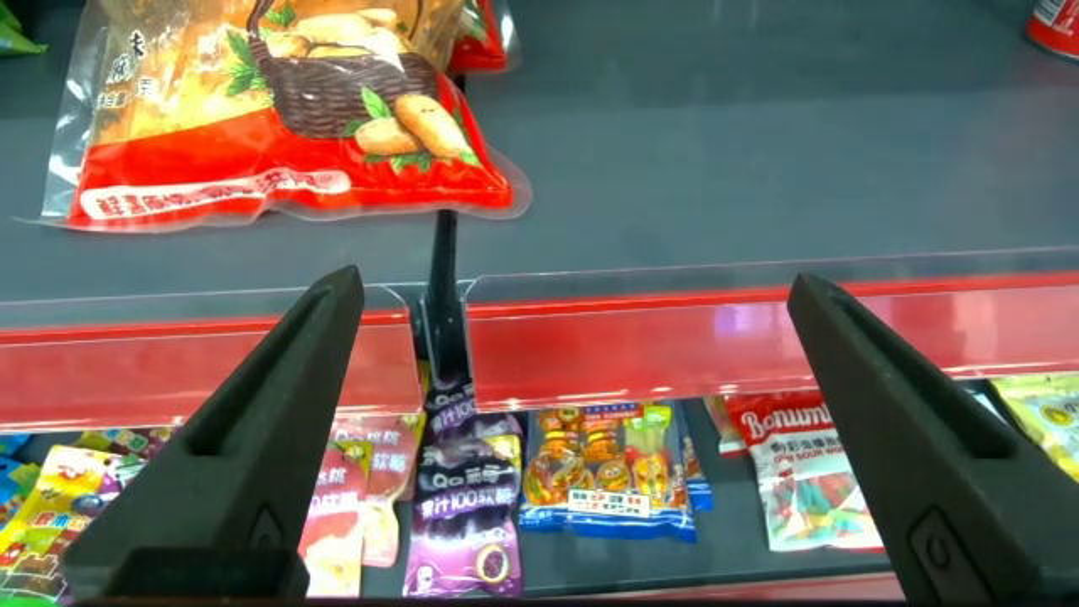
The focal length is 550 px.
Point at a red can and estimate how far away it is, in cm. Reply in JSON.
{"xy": [1042, 31], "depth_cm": 30.8}
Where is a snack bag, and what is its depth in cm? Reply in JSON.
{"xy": [257, 107], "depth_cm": 21.8}
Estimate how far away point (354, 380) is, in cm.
20.3
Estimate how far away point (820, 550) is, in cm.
52.2
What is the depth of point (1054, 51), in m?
0.303
